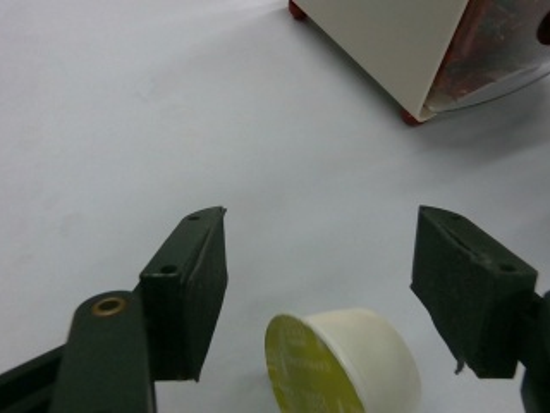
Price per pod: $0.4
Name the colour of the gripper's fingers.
Black or very dark grey

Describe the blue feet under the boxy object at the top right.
The feet under that boxy object are red, not blue.

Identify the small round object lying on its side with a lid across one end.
It is a small sealed cup or capsule, like a coffee pod.

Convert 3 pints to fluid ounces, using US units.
48 fluid ounces

What's the range from the camera to the capsule at <344, 362>?
96 mm

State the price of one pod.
$0.4

